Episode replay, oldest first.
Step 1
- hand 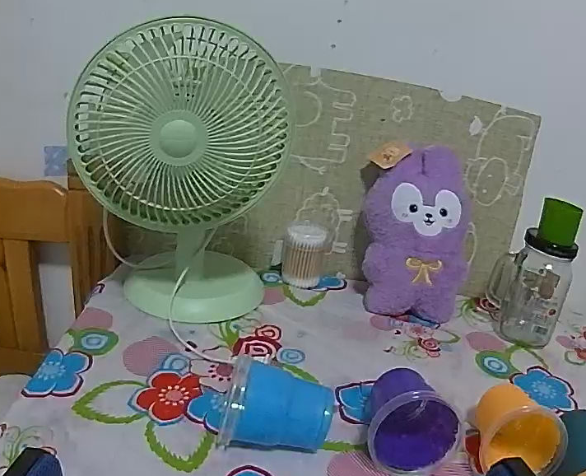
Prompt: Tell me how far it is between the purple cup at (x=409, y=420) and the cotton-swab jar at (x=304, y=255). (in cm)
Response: Approximately 30.8 cm

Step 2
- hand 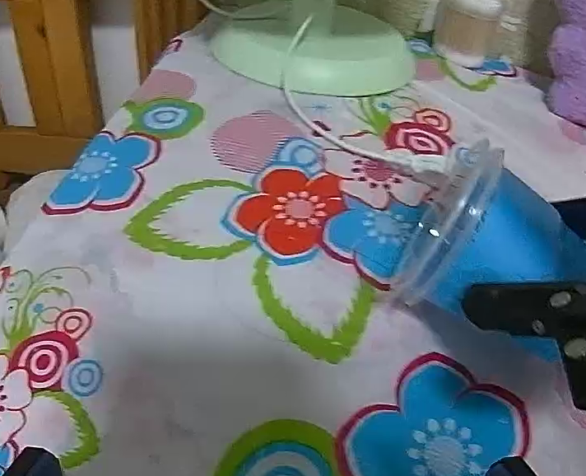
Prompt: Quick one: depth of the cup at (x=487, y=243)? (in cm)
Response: Approximately 18.2 cm

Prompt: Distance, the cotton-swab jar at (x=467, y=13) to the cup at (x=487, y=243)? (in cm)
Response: Approximately 33.1 cm

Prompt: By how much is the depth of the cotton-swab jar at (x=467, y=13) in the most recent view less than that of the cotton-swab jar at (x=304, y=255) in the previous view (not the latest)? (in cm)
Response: 24.8 cm

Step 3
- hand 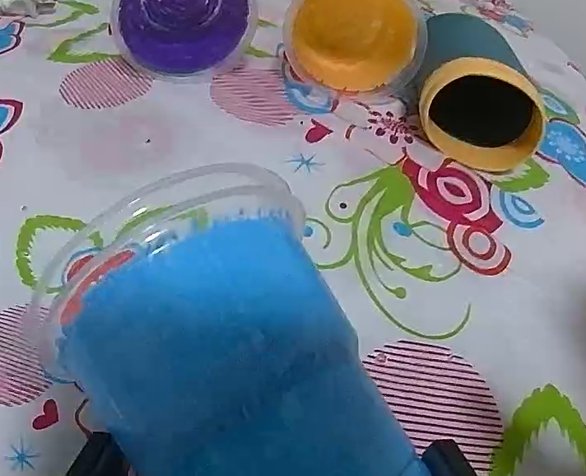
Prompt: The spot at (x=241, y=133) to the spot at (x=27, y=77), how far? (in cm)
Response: Approximately 14.0 cm

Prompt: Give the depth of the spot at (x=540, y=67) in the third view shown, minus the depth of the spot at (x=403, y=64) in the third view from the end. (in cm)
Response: -22.8 cm

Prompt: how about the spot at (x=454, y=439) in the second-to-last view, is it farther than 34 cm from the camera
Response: No

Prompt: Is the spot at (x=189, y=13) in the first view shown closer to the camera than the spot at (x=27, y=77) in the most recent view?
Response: No

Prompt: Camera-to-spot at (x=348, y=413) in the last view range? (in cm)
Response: Approximately 9.3 cm

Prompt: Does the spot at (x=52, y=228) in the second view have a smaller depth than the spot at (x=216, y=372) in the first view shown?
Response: Yes

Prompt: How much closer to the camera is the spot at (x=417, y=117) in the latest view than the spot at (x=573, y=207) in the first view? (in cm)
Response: 27.2 cm

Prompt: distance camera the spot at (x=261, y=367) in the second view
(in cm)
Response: Approximately 20.3 cm

